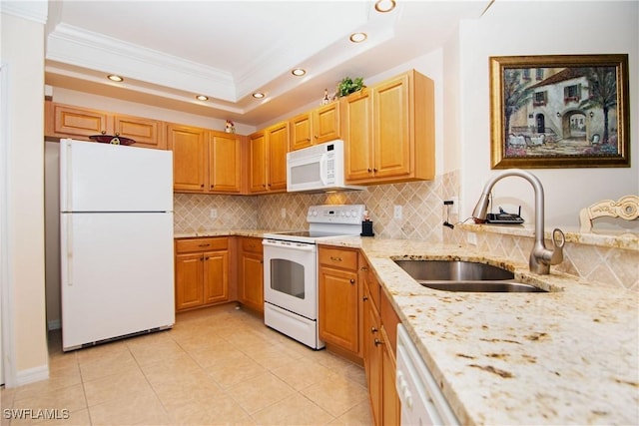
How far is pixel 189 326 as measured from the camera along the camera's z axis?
118 inches

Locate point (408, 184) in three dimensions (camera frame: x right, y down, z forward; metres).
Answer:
(0.73, -0.24, 2.57)

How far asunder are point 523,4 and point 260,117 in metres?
2.85

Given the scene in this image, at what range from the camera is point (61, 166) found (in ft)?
7.90

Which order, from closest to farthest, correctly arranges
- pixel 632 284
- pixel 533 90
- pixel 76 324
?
pixel 632 284 < pixel 533 90 < pixel 76 324

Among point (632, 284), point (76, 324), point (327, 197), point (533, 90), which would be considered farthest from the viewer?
point (327, 197)

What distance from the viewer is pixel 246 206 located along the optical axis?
428 centimetres

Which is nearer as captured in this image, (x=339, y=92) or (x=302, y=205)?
(x=339, y=92)

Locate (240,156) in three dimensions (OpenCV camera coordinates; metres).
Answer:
(-0.97, -0.70, 3.84)

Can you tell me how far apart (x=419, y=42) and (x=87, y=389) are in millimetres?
3196

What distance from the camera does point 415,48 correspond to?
234 cm

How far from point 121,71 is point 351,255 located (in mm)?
2632

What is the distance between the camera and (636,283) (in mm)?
951

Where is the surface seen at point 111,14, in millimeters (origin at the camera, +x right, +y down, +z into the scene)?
(-1561, -1490, 2346)

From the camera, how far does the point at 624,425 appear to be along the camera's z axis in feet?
1.19

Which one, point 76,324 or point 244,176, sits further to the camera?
point 244,176

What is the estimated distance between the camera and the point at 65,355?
239 centimetres

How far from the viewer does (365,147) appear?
2512mm

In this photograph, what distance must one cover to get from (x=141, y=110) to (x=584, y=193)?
161 inches

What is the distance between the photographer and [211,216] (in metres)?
3.96

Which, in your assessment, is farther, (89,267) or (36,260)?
(89,267)

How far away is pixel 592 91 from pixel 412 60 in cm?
120

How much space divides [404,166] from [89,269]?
2572mm
